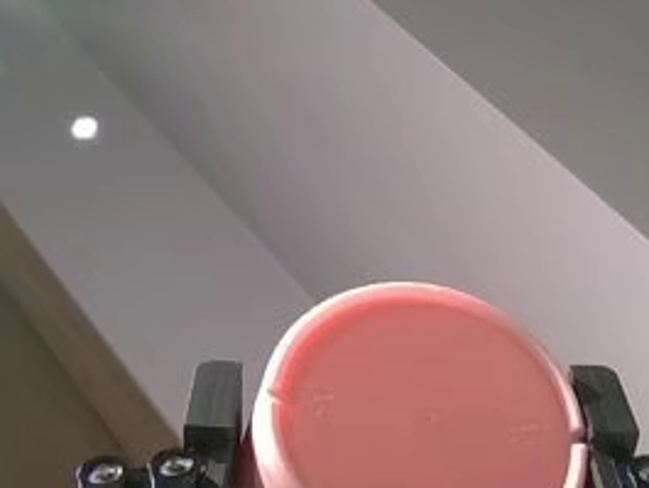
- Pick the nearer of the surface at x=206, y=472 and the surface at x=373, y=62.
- the surface at x=206, y=472
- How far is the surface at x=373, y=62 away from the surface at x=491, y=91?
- around 13.6 cm
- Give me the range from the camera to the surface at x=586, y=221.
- around 68.3 cm
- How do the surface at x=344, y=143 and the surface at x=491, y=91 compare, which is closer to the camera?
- the surface at x=491, y=91
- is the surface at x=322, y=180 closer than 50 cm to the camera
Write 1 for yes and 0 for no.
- 0
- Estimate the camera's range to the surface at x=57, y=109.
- around 141.9 cm
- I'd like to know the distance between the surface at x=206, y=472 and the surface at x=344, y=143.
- around 80.1 cm
